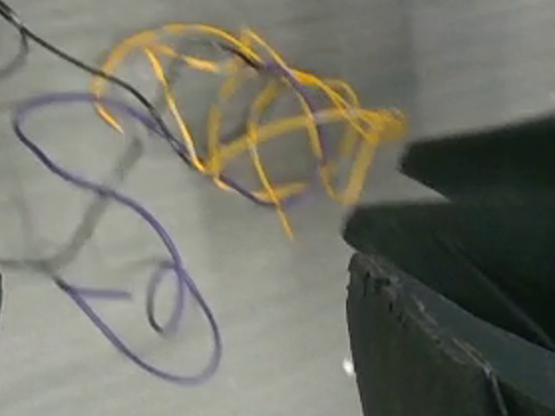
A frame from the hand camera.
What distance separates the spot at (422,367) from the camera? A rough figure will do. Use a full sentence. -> The spot at (422,367) is at a depth of 11 cm.
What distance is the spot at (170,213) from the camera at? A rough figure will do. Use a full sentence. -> The spot at (170,213) is at a depth of 28 cm.
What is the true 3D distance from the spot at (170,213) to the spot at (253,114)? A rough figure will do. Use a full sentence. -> The Euclidean distance from the spot at (170,213) to the spot at (253,114) measures 5 cm.
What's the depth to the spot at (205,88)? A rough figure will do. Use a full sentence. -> From where the picture was taken, the spot at (205,88) is about 28 cm away.
